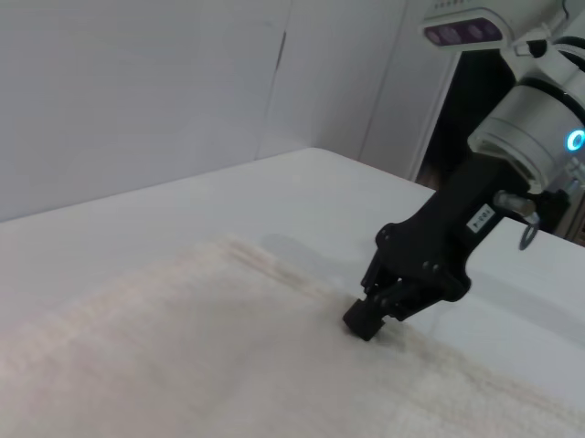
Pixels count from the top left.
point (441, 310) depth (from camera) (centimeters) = 47.3
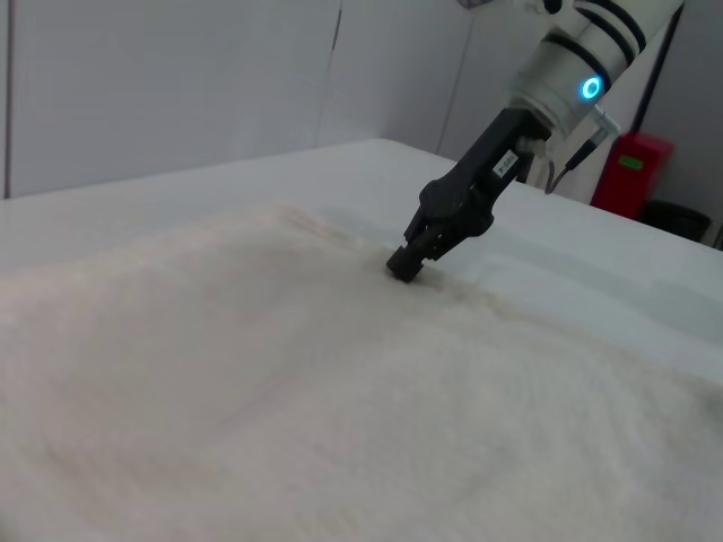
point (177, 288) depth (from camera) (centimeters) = 43.2
